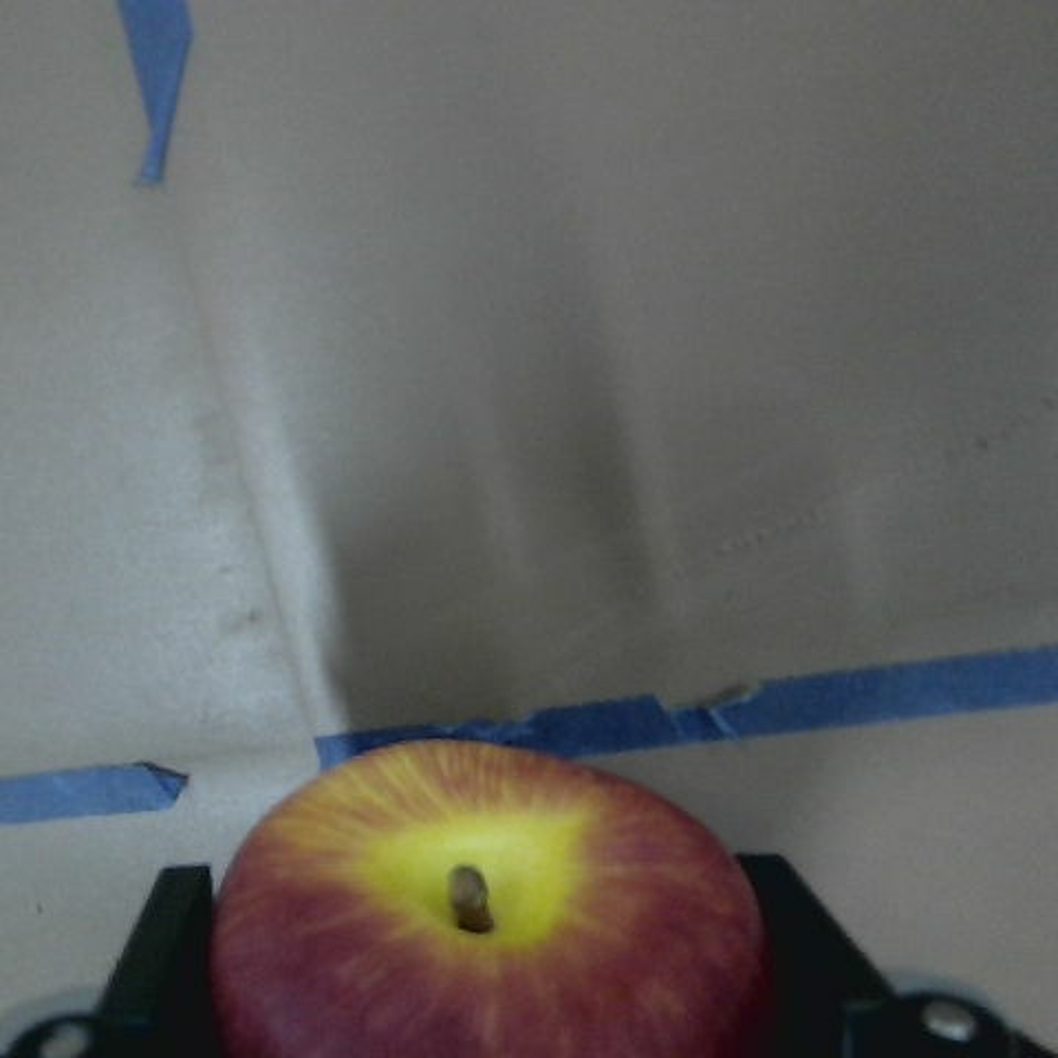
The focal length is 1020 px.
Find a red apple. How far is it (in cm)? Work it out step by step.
Pixel: (616, 942)
Opposite edges: (219, 899), (754, 899)
Size in pixels = 754 - 219 = 535 px
Real size ~ 6.7 cm
Distance from the camera = focal length * real size / size in pixels = 1020 * 6.7 / 535 = 12.8 cm
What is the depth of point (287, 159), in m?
0.148
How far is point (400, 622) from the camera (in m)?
0.169
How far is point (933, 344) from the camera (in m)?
0.143
